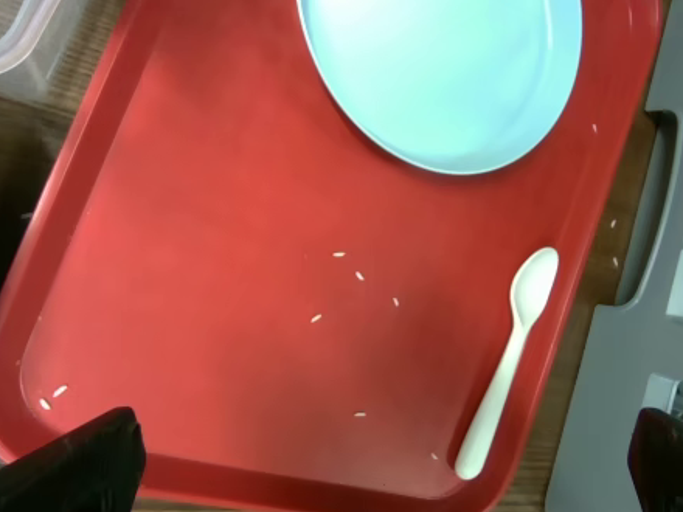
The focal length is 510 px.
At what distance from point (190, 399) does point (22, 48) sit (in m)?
0.173

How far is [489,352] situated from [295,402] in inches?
5.14

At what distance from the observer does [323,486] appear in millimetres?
288

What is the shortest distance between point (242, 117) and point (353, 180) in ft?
0.217

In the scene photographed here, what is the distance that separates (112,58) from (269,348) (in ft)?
0.502

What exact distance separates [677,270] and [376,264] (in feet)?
0.663

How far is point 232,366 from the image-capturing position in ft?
0.866

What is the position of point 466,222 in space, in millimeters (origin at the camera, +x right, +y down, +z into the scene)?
(78, -21, 308)

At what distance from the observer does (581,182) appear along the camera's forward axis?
1.108 feet

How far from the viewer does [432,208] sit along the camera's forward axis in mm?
298

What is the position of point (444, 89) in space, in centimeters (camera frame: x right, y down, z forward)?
(6.1, -9.9, 29.3)

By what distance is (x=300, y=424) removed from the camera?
279mm

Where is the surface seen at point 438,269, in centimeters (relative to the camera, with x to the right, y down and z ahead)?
(6.0, 0.8, 30.3)

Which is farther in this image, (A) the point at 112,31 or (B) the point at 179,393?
(B) the point at 179,393

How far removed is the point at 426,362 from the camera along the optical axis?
305mm

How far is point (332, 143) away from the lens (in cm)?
27.3

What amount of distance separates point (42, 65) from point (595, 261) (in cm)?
35.0

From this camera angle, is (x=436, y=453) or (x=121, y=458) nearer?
(x=121, y=458)

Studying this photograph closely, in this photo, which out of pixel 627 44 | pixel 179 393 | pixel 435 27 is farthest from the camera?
pixel 627 44

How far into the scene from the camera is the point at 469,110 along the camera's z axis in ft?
0.983

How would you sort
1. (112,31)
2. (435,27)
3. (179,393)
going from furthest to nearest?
(435,27)
(179,393)
(112,31)

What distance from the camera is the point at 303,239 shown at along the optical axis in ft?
0.892
